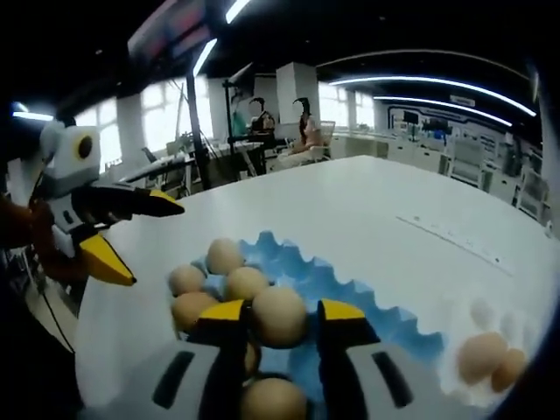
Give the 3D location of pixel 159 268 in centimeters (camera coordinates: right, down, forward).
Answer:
(-17.8, 7.5, 21.7)

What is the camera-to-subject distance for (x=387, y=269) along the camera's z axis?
7.53 inches

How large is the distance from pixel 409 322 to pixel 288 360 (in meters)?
0.097

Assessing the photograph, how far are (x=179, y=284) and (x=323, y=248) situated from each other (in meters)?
0.181

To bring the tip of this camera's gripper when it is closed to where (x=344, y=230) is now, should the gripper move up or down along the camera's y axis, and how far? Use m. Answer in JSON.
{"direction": "up", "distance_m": 0.033}

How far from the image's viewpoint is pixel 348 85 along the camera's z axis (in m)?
4.663

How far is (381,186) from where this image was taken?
1.485 ft

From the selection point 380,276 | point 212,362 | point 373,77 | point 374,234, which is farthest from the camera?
point 373,77

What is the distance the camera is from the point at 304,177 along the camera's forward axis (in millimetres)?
564

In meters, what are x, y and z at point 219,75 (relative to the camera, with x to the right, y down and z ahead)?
(-1.528, -3.410, 3.294)

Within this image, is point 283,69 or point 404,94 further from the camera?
point 404,94

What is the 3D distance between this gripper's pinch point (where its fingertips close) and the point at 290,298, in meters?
0.017

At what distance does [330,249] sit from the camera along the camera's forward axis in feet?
0.784

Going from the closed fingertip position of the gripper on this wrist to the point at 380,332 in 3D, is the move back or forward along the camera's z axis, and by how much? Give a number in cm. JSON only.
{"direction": "back", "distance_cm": 1.9}

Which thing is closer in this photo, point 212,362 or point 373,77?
point 212,362

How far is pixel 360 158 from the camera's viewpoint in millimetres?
828

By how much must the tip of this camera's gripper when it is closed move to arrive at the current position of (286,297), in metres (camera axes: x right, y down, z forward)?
(-0.009, -0.002, -0.015)

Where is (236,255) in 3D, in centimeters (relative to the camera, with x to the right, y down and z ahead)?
(-4.5, 3.8, 17.5)

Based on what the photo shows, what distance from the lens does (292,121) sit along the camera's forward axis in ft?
12.137

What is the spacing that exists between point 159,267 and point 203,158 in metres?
0.542

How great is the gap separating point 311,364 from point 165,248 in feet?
0.913

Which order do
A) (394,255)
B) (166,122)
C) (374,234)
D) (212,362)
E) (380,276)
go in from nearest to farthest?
(212,362) < (380,276) < (394,255) < (374,234) < (166,122)

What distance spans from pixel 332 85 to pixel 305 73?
1781 millimetres

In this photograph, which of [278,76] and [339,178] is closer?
[339,178]

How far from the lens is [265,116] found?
2.297 metres

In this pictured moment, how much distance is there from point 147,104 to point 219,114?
1807mm

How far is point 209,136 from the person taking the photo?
3778 mm
